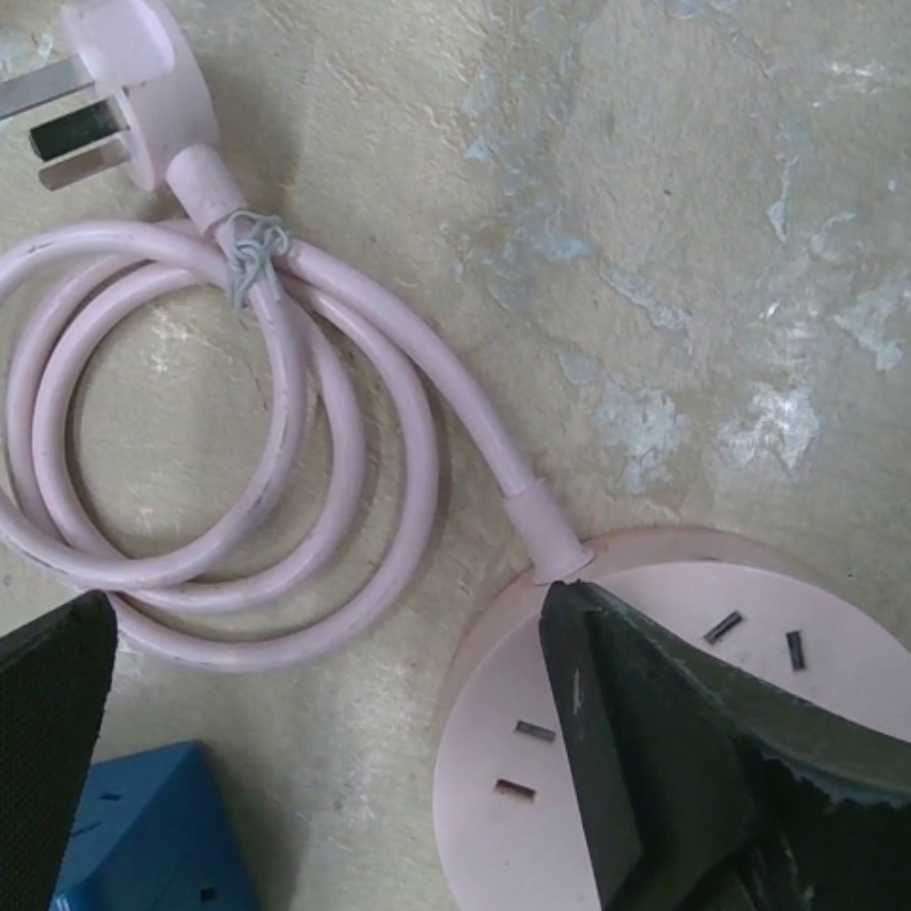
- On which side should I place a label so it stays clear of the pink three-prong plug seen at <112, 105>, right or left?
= right
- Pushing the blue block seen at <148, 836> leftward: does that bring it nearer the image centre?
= no
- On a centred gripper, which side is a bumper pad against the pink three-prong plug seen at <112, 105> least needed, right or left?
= right
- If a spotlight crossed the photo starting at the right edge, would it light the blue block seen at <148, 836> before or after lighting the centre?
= after
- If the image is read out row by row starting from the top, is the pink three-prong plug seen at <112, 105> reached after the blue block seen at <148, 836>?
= no
